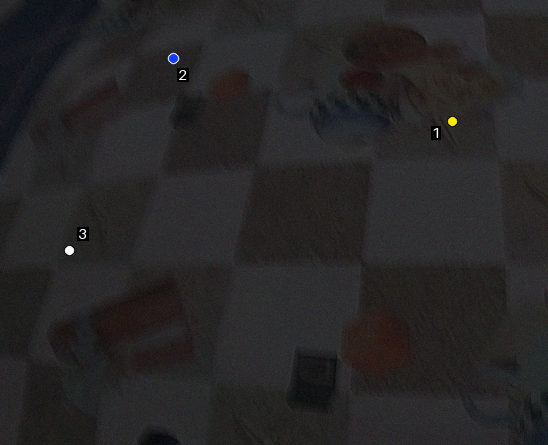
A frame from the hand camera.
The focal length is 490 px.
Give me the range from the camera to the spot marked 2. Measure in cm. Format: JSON {"value_cm": 36.3}
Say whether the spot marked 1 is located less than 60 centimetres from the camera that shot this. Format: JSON {"value": true}
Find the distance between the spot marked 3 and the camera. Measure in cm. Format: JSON {"value_cm": 29.8}
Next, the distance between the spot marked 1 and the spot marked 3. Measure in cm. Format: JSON {"value_cm": 24.6}
